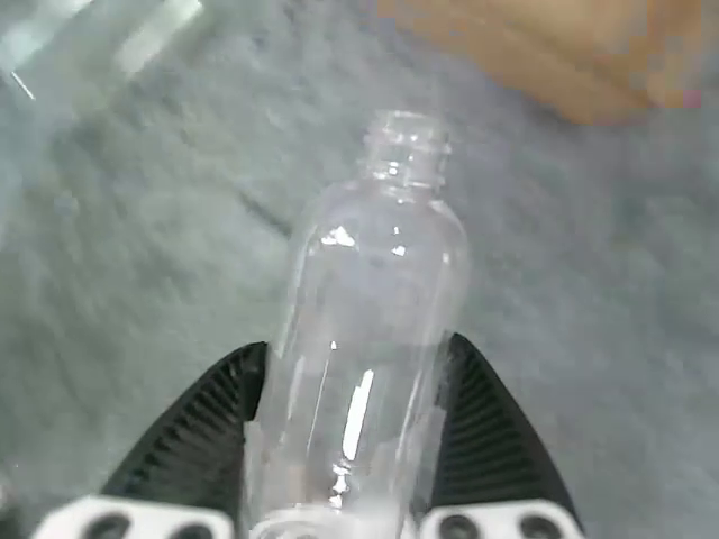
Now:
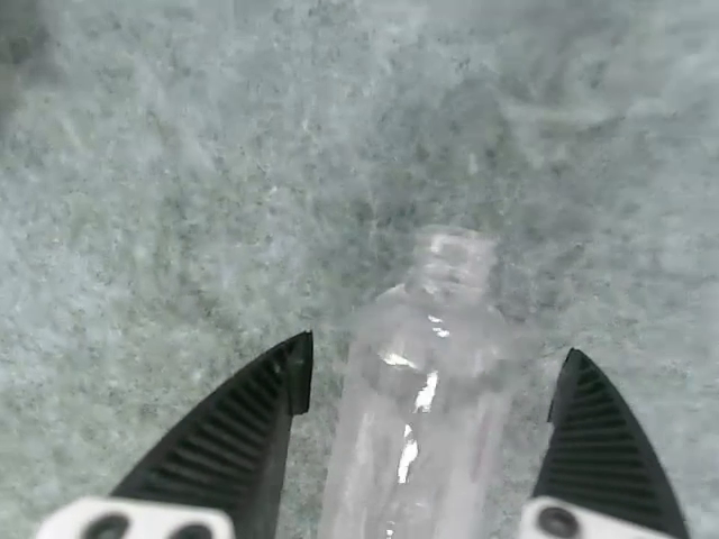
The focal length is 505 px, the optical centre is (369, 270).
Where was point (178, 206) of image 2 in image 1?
[681, 189]
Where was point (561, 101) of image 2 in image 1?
out of view
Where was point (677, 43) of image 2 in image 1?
out of view
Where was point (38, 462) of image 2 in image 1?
[515, 311]
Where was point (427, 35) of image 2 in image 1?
out of view
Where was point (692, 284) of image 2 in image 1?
out of view
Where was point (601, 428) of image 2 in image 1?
on the gripper
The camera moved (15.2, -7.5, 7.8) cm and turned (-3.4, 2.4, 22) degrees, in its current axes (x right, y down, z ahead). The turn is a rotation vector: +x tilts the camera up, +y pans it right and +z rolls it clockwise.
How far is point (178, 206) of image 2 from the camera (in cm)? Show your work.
Same point in image 1: (681, 189)
Lens distortion: small
With the camera's turn undone = (681, 189) rotated by (3.4, -2.4, -22) degrees = (600, 54)
Parallax in x = 600 − 178 = 422 px
Pixels from centre = 600 − 369 = 231 px
Depth = (focal length × move right − pixels from centre × move ahead) / parallax = (505 × 15.2 − 231 × 7.8) / 422 = (7676 − 1801.8) / 422 = 5874.2 / 422 = 13.9 cm
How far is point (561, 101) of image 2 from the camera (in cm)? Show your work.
Same point in image 1: out of view, so can't triangulate
Depth by eye ≈ 14.5 cm
